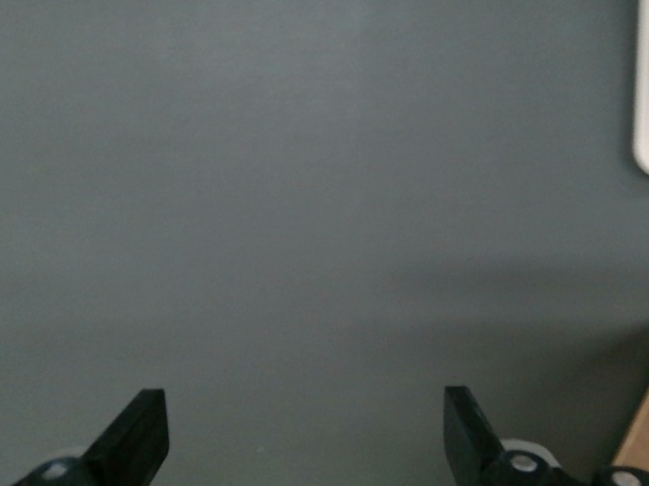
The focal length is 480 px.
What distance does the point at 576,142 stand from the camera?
0.462m

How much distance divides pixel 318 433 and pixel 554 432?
272 millimetres

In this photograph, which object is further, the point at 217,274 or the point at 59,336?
the point at 59,336

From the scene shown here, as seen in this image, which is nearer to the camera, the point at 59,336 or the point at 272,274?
the point at 272,274

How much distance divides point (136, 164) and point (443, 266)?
0.358m

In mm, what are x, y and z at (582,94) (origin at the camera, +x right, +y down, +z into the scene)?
(251, -144, 451)

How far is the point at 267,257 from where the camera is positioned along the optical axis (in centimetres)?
53.6

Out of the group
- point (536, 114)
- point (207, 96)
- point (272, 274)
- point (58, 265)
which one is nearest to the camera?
point (536, 114)

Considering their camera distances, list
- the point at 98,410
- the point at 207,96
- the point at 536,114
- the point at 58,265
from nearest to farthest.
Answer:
the point at 536,114
the point at 207,96
the point at 58,265
the point at 98,410

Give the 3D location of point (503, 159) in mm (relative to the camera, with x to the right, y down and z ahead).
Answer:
(182, -85, 475)

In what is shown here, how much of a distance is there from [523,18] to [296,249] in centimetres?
32.4

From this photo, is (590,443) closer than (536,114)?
No

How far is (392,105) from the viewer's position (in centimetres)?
48.0

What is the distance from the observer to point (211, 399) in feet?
1.929

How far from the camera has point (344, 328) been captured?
0.542 meters

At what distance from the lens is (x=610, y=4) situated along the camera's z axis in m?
0.431

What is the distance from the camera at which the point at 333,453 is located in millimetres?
580

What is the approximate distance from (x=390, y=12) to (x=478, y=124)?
0.461ft

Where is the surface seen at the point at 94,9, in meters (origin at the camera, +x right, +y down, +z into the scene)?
(-0.243, -0.248, 0.504)

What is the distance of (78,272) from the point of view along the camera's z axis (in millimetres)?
576

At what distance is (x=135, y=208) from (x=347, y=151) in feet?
0.826

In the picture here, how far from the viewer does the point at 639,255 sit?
0.476 m

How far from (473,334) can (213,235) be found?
310 mm
